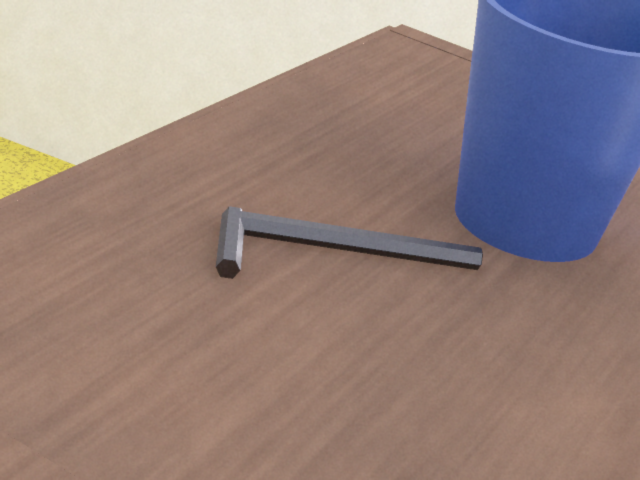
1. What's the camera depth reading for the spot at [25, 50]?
330.4 centimeters
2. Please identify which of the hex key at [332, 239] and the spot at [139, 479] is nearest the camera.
the spot at [139, 479]
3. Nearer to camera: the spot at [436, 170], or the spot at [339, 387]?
the spot at [339, 387]
